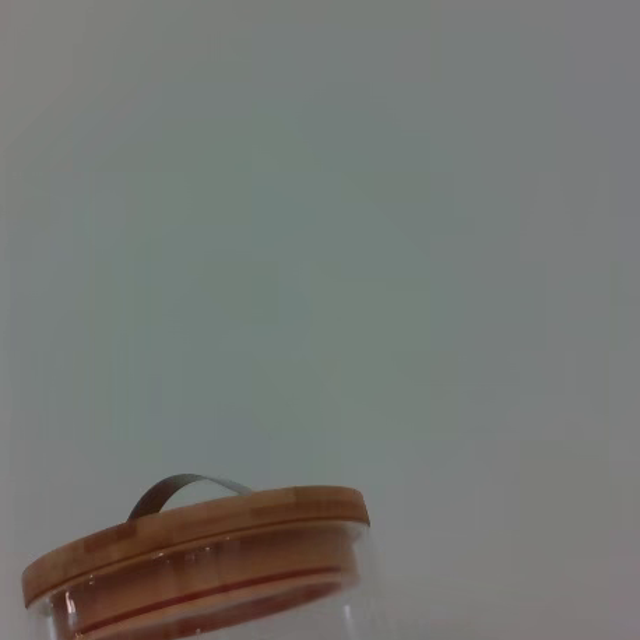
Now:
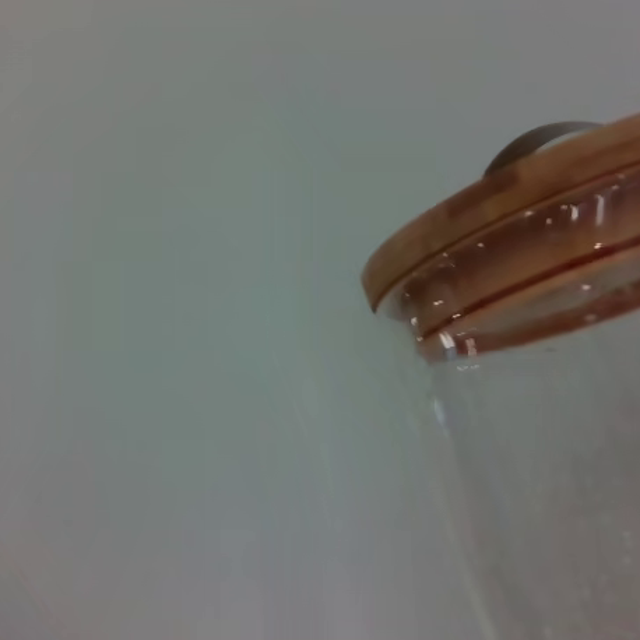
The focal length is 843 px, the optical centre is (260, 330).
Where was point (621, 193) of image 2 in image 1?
[208, 553]
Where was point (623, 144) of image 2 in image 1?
[212, 519]
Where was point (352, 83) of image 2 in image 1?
[68, 387]
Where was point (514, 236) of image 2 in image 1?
[131, 575]
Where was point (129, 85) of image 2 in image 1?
out of view
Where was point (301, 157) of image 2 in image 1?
[13, 438]
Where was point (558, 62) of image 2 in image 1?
[225, 408]
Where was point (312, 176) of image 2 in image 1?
[20, 457]
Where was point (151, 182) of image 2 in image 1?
out of view
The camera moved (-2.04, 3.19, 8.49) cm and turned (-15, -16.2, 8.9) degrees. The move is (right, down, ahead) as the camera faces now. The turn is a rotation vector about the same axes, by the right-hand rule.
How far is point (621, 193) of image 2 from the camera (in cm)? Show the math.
In image 1: (208, 553)
Lens distortion: small
Without the rotation = (208, 553) rotated by (15, 16.2, -8.9) degrees = (466, 316)
Parallax in x = 466 - 621 = -155 px
Pixels from centre = 466 - 260 = 206 px
Depth = (focal length * move right - pixels from centre * move ahead) / parallax = (843 * (-2.04) - 206 * 8.49) / (-155) = (-1719.72 - 1748.94) / (-155) = -3468.66 / (-155) = 22.4 cm
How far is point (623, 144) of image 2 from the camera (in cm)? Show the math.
In image 1: (212, 519)
Lens distortion: small
Without the rotation = (212, 519) rotated by (15, 16.2, -8.9) degrees = (465, 283)
Parallax in x = 465 - 623 = -158 px
Pixels from centre = 465 - 260 = 205 px
Depth = (focal length * move right - pixels from centre * move ahead) / parallax = (843 * (-2.04) - 205 * 8.49) / (-158) = (-1719.72 - 1740.45) / (-158) = -3460.17 / (-158) = 21.9 cm
